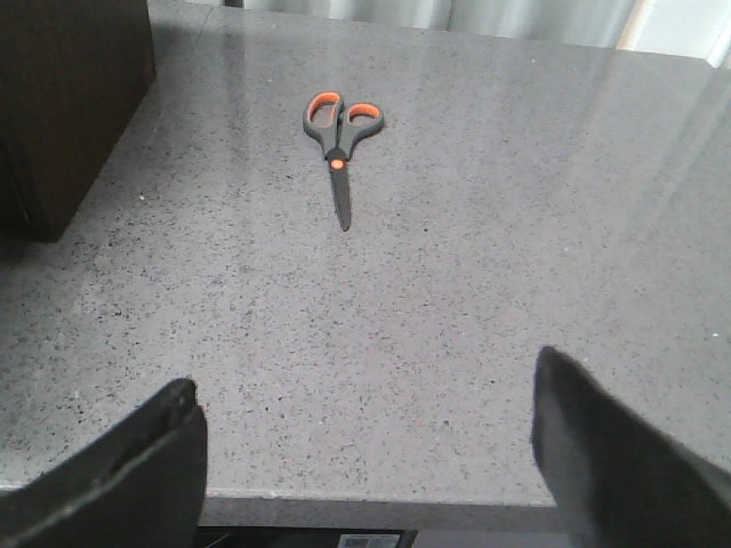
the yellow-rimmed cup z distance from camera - no yellow-rimmed cup visible
scissors pixel - 338,138
